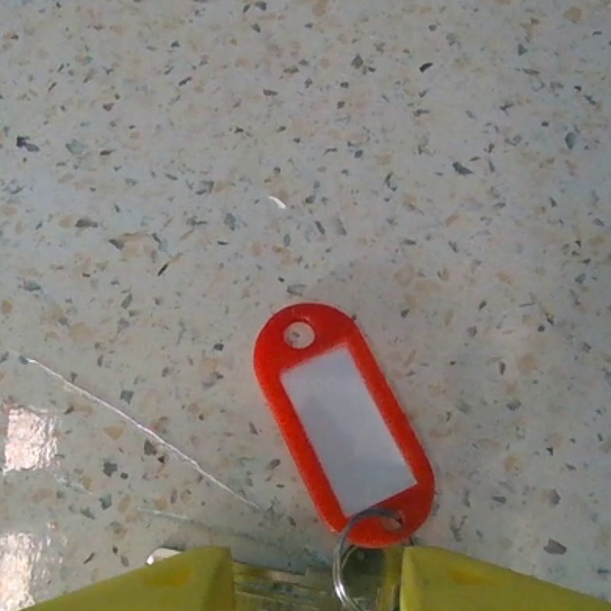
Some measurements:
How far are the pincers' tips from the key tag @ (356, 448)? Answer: Approximately 1.1 in
